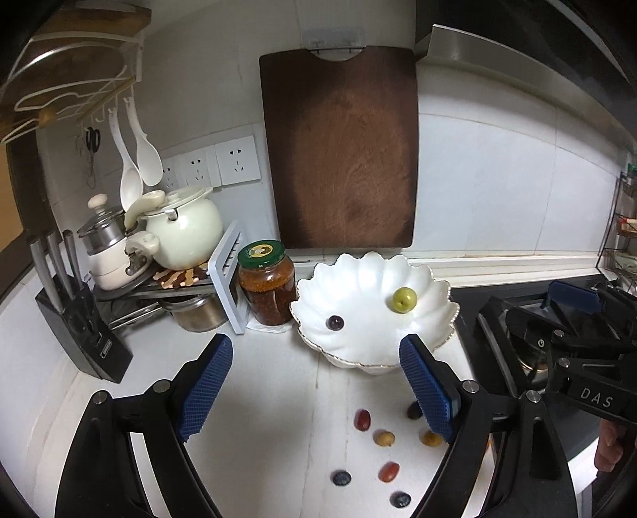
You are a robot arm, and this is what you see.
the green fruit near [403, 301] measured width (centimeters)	5
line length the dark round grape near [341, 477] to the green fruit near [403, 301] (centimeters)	31
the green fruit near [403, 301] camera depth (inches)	17
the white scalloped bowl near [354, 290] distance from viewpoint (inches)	20
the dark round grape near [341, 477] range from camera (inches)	8
